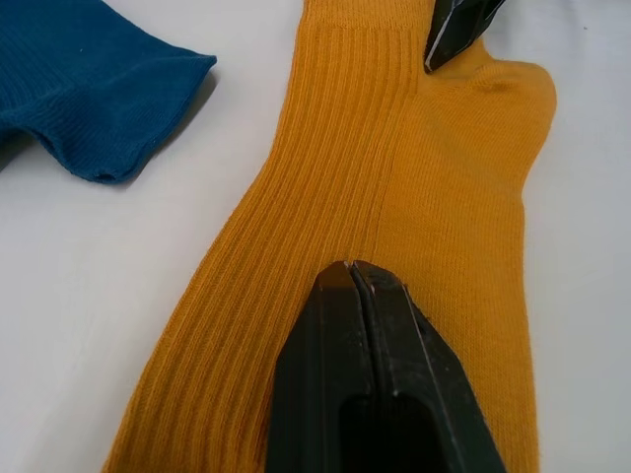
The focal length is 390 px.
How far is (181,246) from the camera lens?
0.105 meters

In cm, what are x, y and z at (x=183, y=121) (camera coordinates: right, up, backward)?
(-4.7, 4.0, -13.8)

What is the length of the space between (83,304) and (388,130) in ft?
0.328

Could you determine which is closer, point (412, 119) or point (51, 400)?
point (51, 400)

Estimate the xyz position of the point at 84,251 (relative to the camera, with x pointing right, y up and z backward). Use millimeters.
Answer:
(-63, -5, -106)

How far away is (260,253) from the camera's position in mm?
96

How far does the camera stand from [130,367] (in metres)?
0.085

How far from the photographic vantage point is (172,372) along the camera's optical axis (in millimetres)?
77

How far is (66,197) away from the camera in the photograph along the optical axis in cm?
11.7

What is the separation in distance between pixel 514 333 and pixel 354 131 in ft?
0.239

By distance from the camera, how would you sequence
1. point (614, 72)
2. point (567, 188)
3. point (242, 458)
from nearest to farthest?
point (242, 458) → point (567, 188) → point (614, 72)

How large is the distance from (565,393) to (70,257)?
127mm

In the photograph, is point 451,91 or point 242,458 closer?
point 242,458

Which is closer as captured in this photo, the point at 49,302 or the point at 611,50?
the point at 49,302

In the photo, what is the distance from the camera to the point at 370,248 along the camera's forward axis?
4.00 inches

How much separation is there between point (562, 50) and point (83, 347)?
0.214m

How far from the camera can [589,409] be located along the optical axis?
83 millimetres

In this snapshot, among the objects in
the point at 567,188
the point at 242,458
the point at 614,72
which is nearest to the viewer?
the point at 242,458

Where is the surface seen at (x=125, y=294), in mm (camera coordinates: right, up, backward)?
(-47, -15, -97)

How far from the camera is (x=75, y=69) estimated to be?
0.484ft

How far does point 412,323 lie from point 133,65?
0.473 feet

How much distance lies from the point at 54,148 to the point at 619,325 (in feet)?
0.537

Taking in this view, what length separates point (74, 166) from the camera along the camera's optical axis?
11.8 cm
